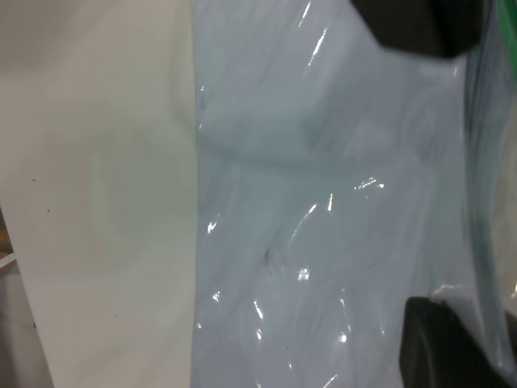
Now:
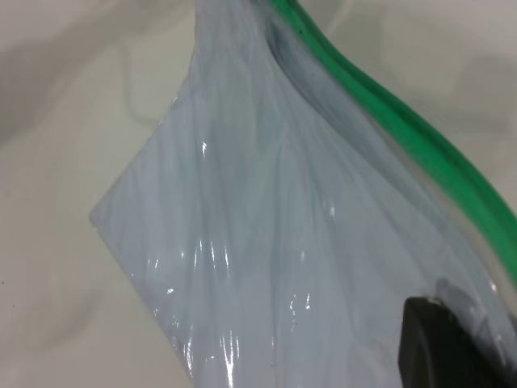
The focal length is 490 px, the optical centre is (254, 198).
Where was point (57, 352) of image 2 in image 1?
[118, 274]
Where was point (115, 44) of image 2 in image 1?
out of view
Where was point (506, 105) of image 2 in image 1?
out of view
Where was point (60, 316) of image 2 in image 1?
[121, 232]
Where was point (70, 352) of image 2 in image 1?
[134, 276]
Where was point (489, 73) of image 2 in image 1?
out of view
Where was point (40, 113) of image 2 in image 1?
out of view
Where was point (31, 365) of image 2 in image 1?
[85, 283]
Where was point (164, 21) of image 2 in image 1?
out of view
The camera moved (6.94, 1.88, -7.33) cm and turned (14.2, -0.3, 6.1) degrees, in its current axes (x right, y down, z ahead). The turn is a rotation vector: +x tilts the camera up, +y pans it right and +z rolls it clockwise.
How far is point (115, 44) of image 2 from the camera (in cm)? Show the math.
In image 1: out of view, so can't triangulate
Depth ≈ 45.3 cm
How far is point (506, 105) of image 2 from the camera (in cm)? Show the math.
In image 1: out of view, so can't triangulate
Depth ≈ 28.9 cm
